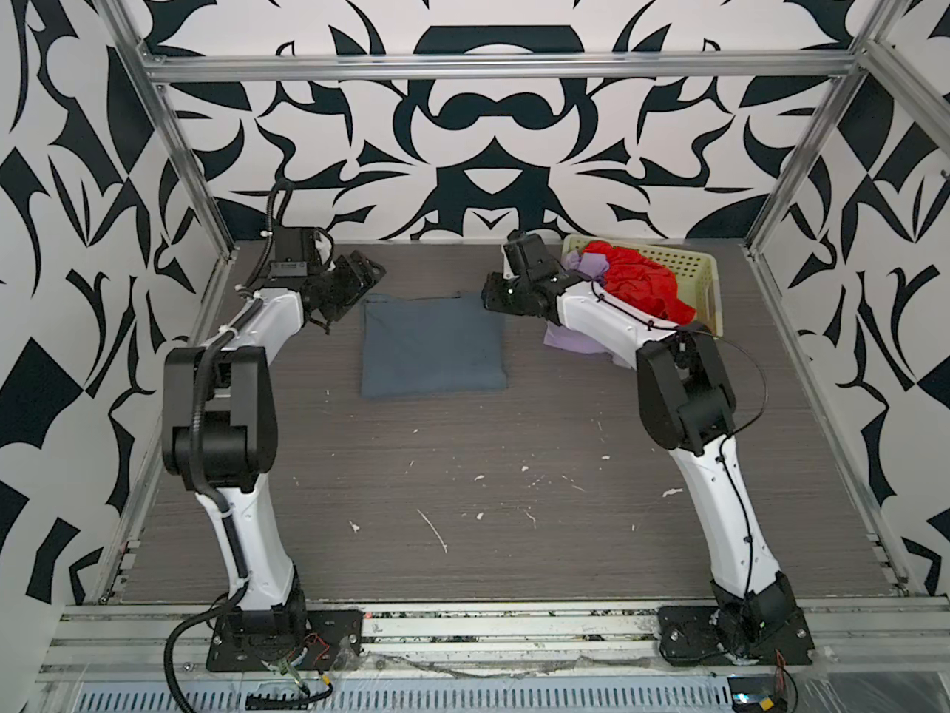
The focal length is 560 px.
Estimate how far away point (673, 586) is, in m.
0.80
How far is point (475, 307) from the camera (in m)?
1.09
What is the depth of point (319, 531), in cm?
85.7
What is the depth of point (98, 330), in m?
0.87
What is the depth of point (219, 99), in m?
1.01
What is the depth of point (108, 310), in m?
0.89
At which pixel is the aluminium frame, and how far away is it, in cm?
(122, 639), 76.9 cm
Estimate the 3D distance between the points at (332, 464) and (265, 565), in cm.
31.0
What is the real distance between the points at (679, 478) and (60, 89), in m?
0.98
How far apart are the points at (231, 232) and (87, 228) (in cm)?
42.7
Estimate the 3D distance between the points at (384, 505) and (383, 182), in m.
0.63
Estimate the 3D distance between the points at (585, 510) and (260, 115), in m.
0.90
